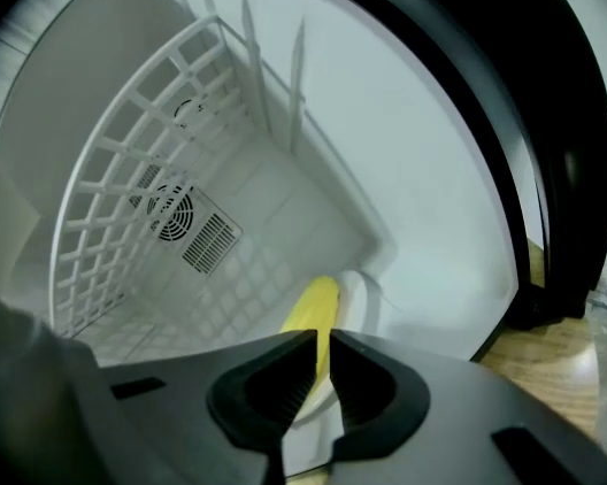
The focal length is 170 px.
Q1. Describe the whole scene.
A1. The camera looks past a dark two-fingered gripper into a white compartment with vents on its inner wall and a white lattice rack to one side. A long yellow object that looks like corn lies on a pale dish just beyond the fingers. A black outer part and a wood-look surface are visible on the right.

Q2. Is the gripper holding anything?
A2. Nothing clearly held

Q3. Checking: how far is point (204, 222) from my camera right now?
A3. approx. 239 millimetres

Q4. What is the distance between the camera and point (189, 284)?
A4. approx. 253 millimetres

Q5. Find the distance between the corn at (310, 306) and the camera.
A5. approx. 168 millimetres

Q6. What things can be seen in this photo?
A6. A long yellow object that looks like corn, a pale dish, a white lattice rack, round and slatted vents, a white compartment with a black outer edge, a wood-look surface and a black gripper.

